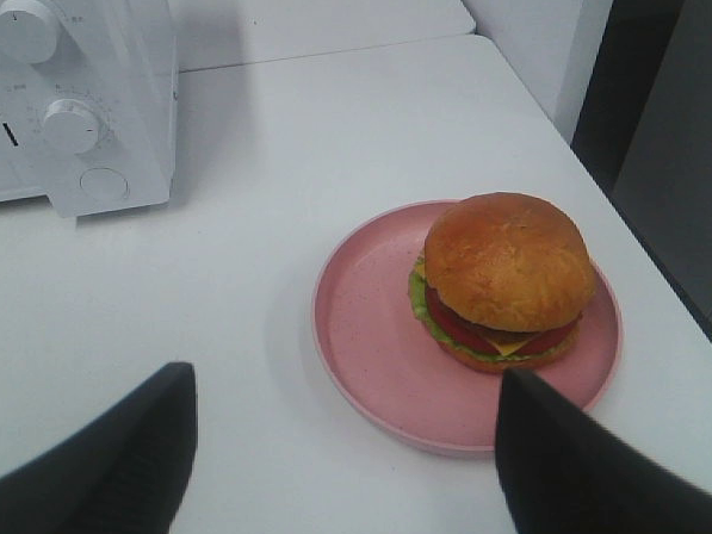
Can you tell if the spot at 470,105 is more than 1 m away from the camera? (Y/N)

N

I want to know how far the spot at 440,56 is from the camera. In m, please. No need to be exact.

0.67 m

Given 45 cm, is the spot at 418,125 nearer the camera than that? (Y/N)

N

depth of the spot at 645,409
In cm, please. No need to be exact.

38 cm

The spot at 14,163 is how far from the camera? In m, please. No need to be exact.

0.45 m

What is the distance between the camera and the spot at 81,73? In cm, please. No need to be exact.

41 cm

